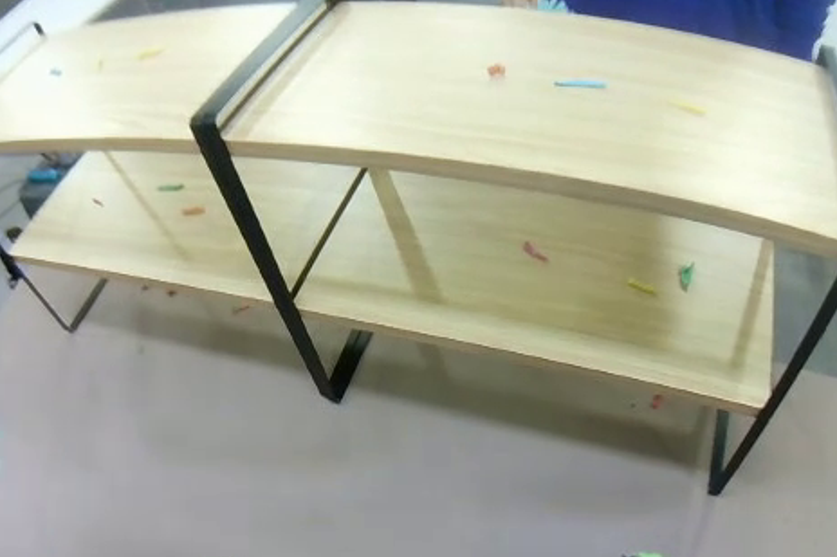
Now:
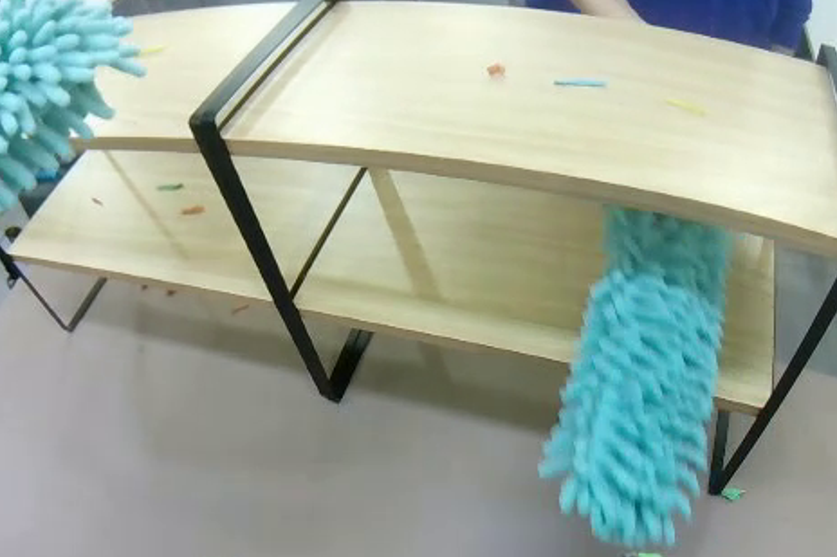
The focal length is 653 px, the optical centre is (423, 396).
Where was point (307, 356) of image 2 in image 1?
[308, 356]
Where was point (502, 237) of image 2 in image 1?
[502, 237]
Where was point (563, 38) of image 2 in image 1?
[563, 40]
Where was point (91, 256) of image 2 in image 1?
[91, 257]
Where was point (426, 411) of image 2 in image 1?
[426, 412]
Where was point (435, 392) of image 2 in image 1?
[435, 392]
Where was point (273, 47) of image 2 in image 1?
[273, 49]
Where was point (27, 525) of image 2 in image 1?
[28, 525]
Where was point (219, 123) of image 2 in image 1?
[219, 124]
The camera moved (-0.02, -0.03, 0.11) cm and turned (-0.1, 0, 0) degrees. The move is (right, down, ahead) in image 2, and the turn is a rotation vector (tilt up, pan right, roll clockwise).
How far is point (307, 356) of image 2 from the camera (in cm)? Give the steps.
Same point in image 1: (308, 356)
Lens distortion: small
Corrected for the turn = (308, 356) rotated by (0.1, 0, 0) degrees = (308, 355)
Parallax in x = 308 − 307 = 1 px, too small to triangulate
Estimated depth ≈ 61.3 cm
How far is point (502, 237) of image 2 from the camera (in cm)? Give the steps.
Same point in image 1: (502, 237)
Lens distortion: small
Corrected for the turn = (502, 237) rotated by (0.1, 0, 0) degrees = (502, 236)
Parallax in y = 236 − 237 = -1 px, too small to triangulate
Estimated depth ≈ 55.7 cm
